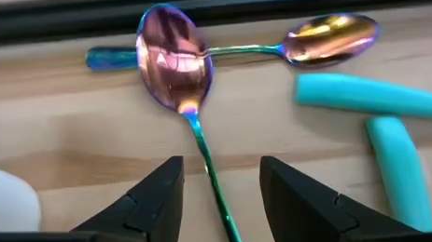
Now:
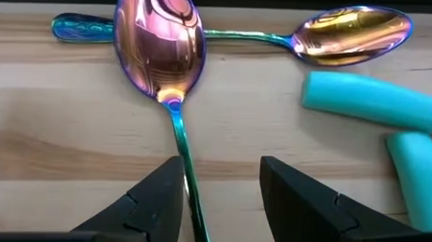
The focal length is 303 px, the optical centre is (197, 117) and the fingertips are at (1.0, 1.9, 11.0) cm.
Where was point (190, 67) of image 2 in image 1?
[201, 84]
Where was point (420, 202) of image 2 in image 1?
[392, 174]
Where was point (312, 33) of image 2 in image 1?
[297, 42]
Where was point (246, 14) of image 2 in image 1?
[244, 29]
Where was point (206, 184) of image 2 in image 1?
[226, 174]
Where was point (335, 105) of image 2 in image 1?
[321, 101]
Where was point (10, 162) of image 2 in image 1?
[73, 173]
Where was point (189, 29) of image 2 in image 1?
[198, 57]
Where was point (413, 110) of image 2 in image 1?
[385, 98]
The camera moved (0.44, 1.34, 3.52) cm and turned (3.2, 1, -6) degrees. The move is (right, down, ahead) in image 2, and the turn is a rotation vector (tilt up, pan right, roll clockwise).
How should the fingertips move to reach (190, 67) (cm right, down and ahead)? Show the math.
Match in image 1: (201, 84)
Lens distortion: small
Without the rotation = (201, 84) rotated by (-3.2, -1, 6) degrees = (198, 101)
Disparity in y = 101 - 67 = 34 px
Pixels from centre = 101 - 117 = -16 px
Depth = (focal length * move down - pixels from centre * move ahead) / disparity = (303 * 1.34 - (-16) * 3.52) / 34 = (406.02 - (-56.32)) / 34 = 462.34 / 34 = 13.6 cm
Right of the camera = (x - centre x) * depth / focal length = (190 - 197) * 13.6 / 303 = -0.3 cm
Down from the camera = (y - centre y) * depth / focal length = (67 - 117) * 13.6 / 303 = -2.2 cm
From the fingertips = (right, down, depth) - fingertips = (-0.3, -2.2, 13.6) - (1.0, 1.9, 11.0) = (-1.3, -4.1, 2.6) cm
Between the fingers? no
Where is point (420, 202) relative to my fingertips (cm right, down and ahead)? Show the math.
Match in image 1: (392, 174)
Lens distortion: small
Without the rotation = (392, 174) rotated by (-3.2, -1, 6) degrees = (379, 211)
Disparity in x = 379 - 420 = -41 px
Pixels from centre = 379 - 197 = 182 px
Depth = (focal length * move right - pixels from centre * move ahead) / disparity = (303 * 0.44 - 182 * 3.52) / (-41) = (133.32 - 640.64) / (-41) = -507.32 / (-41) = 12.4 cm
Right of the camera = (x - centre x) * depth / focal length = (420 - 197) * 12.4 / 303 = 9.1 cm
Down from the camera = (y - centre y) * depth / focal length = (202 - 117) * 12.4 / 303 = 3.5 cm
From the fingertips = (right, down, depth) - fingertips = (9.1, 3.5, 12.4) - (1.0, 1.9, 11.0) = (8.1, 1.6, 1.4) cm
Between the fingers? no
